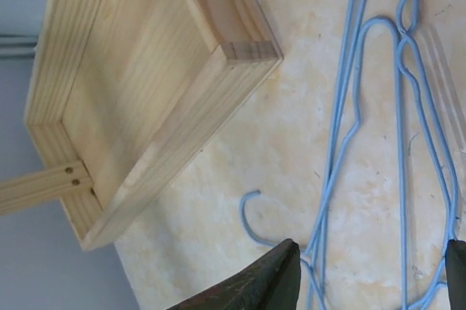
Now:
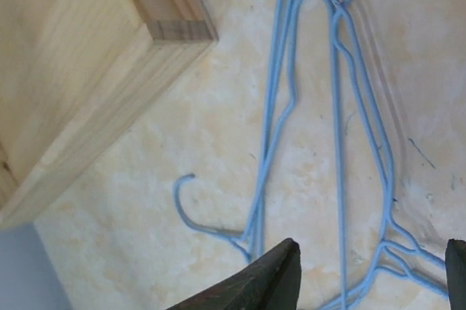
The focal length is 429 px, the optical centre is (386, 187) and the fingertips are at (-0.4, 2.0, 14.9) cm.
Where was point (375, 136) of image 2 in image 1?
[439, 156]
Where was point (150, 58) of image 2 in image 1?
[224, 77]
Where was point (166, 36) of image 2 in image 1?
[238, 56]
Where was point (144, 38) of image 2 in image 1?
[219, 59]
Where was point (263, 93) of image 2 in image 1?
[328, 115]
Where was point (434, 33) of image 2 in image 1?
out of view
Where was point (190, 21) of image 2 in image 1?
[258, 41]
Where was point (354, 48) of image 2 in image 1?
[419, 72]
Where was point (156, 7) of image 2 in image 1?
[229, 30]
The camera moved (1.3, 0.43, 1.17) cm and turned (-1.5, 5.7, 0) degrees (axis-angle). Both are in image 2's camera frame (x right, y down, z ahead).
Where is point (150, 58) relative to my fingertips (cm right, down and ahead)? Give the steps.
Match in image 1: (224, 77)
Lens distortion: too large to triangulate
Depth by eye ≈ 30.8 cm
Right of the camera ≈ -17.1 cm
Down from the camera ≈ -9.4 cm
Offset = (right, down, depth) − fingertips = (-17.1, -9.4, 30.8) − (-0.4, 2.0, 14.9) = (-16.7, -11.4, 15.9) cm
Between the fingers? no
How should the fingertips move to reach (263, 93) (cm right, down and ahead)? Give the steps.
Match in image 1: (328, 115)
Lens distortion: small, but the point shifts too little to triangulate reliably
Depth by eye ≈ 31.3 cm
Right of the camera = (x − centre x) × depth / focal length = (263 − 386) × 31.3 / 429 = -9.0 cm
Down from the camera = (y − centre y) × depth / focal length = (93 − 187) × 31.3 / 429 = -6.9 cm
Offset = (right, down, depth) − fingertips = (-9.0, -6.9, 31.3) − (-0.4, 2.0, 14.9) = (-8.6, -8.9, 16.4) cm
Between the fingers? no
